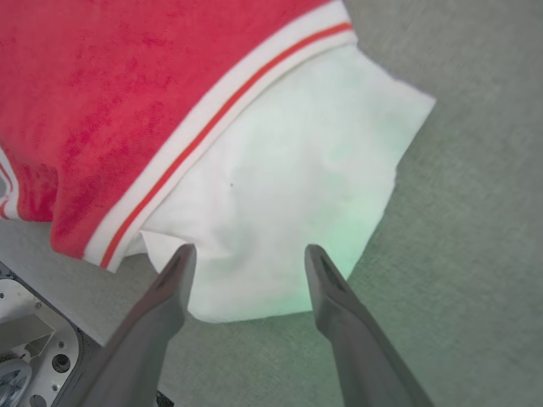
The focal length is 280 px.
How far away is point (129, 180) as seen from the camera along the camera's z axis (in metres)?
0.14

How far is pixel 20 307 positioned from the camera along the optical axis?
0.27 meters

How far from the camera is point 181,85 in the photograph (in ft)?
0.44

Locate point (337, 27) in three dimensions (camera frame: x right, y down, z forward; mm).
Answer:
(31, -84, 135)

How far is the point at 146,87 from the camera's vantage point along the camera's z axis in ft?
0.45

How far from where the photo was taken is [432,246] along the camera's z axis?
0.14 meters

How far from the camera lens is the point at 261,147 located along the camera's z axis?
13.9 cm

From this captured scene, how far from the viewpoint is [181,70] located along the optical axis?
5.34 inches

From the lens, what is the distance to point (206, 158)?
13.4 centimetres

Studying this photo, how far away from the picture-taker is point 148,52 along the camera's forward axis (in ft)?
0.46

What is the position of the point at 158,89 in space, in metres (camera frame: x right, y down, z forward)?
(-0.057, -0.058, 0.135)

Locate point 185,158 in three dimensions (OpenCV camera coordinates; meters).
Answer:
(-0.042, -0.022, 0.132)
